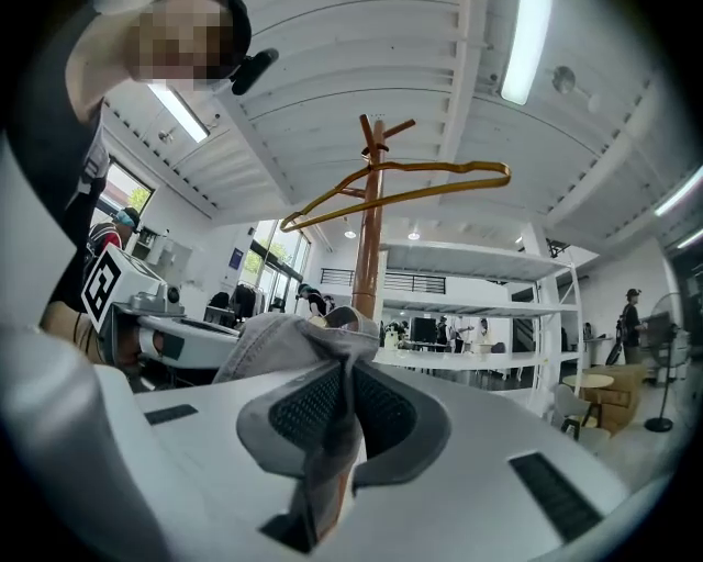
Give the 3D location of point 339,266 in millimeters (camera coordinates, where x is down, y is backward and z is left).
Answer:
(-553, -7008, 482)

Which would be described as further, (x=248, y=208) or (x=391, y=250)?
(x=248, y=208)

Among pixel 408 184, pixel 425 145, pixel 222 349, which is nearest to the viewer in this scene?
pixel 222 349

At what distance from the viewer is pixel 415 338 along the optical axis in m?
2.814

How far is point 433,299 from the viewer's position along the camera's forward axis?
1.085m

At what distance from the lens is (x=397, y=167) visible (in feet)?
0.765

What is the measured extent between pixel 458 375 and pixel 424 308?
9.120 feet

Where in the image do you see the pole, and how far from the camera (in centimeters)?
(368, 236), 23.9 centimeters

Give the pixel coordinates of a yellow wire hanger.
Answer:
(409, 187)

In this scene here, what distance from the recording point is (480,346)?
10.621 ft

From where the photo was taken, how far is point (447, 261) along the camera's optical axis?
1378 mm

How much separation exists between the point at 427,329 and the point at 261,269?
4.468 metres

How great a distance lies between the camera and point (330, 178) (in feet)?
6.415

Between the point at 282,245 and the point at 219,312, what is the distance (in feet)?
10.153

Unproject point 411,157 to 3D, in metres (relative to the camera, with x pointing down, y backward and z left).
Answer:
(-1.315, -1.500, -0.647)

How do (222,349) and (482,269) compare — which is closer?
(222,349)

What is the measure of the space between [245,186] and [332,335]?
9.777ft

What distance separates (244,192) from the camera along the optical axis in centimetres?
226.6

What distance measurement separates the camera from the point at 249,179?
1989 mm
